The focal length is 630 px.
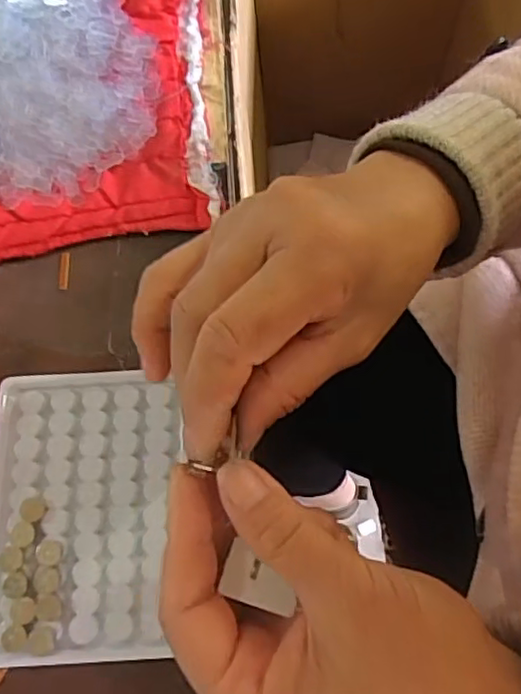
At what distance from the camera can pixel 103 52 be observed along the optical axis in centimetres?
38.9

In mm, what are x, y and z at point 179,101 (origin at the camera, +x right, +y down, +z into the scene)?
(-49, -151, 381)

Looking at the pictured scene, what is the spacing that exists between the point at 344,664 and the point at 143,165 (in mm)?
285

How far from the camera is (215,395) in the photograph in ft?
0.64

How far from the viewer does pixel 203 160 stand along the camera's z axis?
37.0 cm

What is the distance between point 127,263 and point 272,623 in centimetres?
21.6

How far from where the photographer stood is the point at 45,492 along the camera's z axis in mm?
317

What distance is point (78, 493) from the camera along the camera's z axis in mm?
315

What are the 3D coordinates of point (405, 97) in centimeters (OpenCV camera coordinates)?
(24.0, -41.4, 100.5)

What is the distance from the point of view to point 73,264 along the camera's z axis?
1.182 feet

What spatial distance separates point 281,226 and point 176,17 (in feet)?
0.90

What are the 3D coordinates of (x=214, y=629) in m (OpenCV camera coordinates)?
(-0.014, 0.086, 0.203)

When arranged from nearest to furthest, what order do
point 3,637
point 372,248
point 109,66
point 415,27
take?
point 372,248 < point 3,637 < point 109,66 < point 415,27

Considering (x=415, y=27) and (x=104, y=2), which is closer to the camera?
(x=104, y=2)

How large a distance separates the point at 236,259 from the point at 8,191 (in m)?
0.22

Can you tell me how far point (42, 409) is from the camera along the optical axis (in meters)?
0.33

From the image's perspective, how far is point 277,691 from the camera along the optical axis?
0.19 meters

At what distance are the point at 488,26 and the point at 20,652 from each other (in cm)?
97.1

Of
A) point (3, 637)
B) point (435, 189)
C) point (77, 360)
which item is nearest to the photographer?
point (435, 189)

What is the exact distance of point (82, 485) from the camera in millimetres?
316

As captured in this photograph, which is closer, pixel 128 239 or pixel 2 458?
pixel 2 458

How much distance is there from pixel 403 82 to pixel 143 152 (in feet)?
2.44
